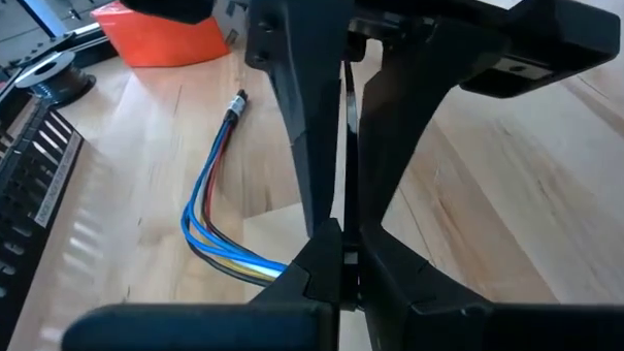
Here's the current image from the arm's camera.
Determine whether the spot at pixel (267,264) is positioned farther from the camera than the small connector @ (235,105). No
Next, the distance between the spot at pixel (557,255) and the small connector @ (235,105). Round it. ~23 centimetres
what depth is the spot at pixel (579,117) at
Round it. Estimated at 19 centimetres.
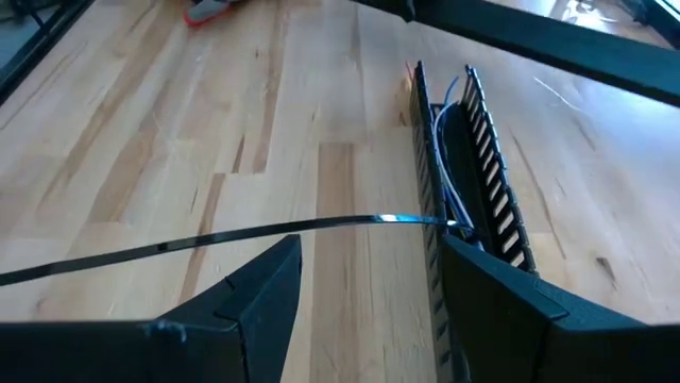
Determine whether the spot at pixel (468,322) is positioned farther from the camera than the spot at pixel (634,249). No
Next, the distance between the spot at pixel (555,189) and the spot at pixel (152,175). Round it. ~33 centimetres
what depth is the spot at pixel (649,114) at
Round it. Estimated at 33 centimetres.
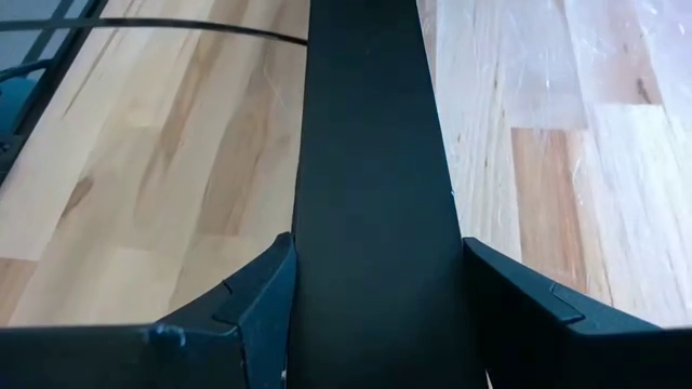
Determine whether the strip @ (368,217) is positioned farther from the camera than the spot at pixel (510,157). No
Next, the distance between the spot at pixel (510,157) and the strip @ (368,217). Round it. ~14 centimetres
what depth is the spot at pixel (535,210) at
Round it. Estimated at 18 centimetres.
